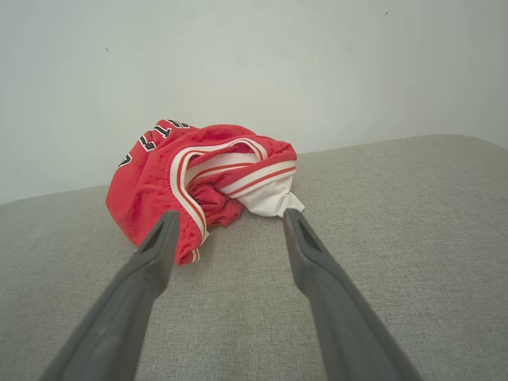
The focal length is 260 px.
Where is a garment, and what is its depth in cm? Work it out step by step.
Location: (210, 170)
Edge pixels: (116, 221), (280, 141)
Size in pixels = √((280 − 116)² + (221 − 141)²) = 182 px
Real size ≈ 19.6 cm
Distance = focal length × real size ÷ size in pixels = 260 × 19.6 ÷ 182 = 28.0 cm
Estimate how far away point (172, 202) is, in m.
0.23
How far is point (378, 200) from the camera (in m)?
0.29
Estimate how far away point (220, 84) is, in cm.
56.1
